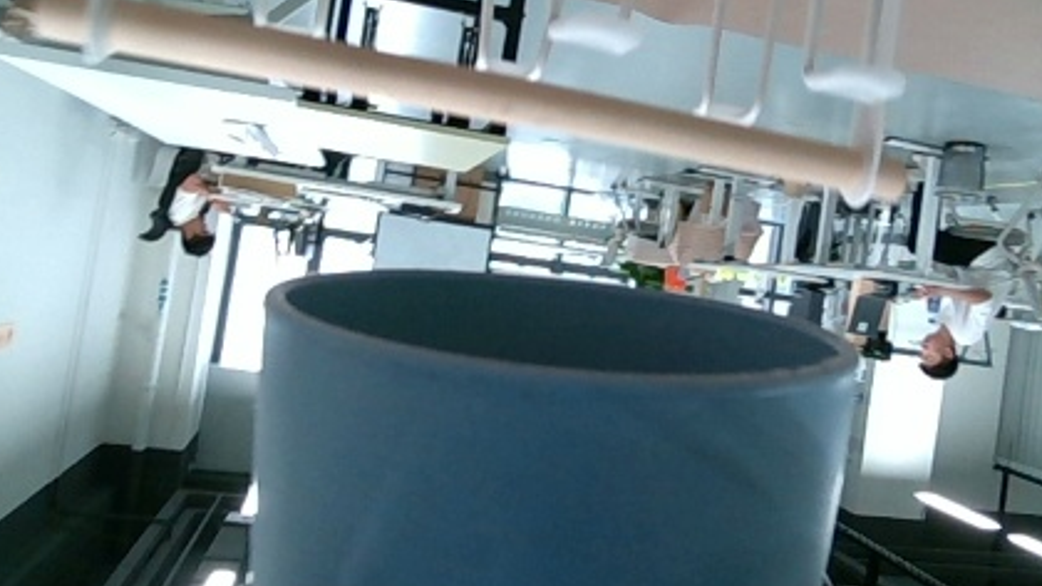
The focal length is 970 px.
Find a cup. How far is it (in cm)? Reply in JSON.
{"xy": [549, 542], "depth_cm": 9.3}
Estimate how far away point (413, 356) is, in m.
0.093
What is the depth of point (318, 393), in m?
0.099
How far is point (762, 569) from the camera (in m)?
0.103
